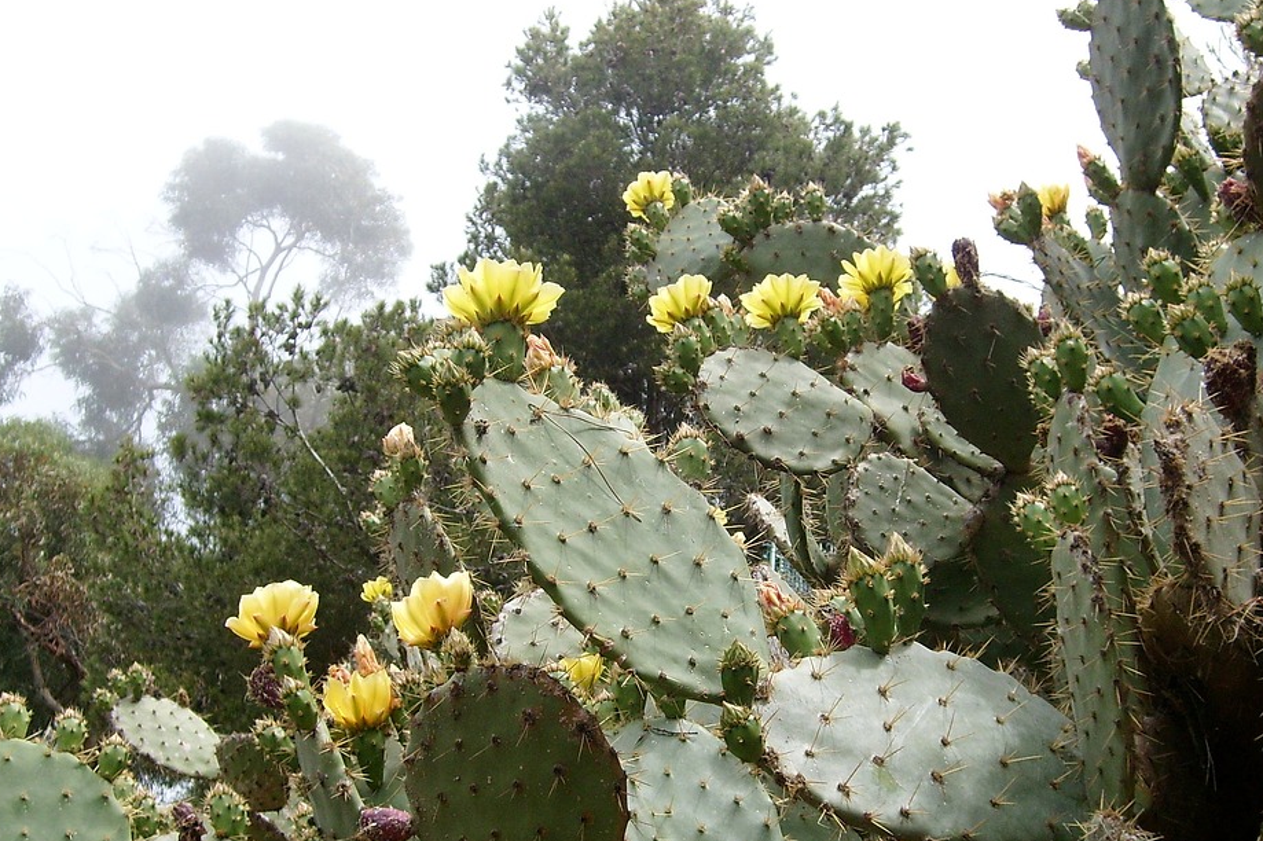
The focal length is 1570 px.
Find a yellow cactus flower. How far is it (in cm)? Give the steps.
Pixel: (500, 293)
Edge pixels: (444, 293), (564, 292)
Span in the image = √((564 - 444)² + (293 - 292)²) = 120 px
True span ≈ 9.5 cm
Distance = focal length · true span / span in the image = 1570 · 9.5 / 120 = 124.3 cm
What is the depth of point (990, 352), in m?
1.516
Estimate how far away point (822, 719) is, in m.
1.062
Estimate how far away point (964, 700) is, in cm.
109.6
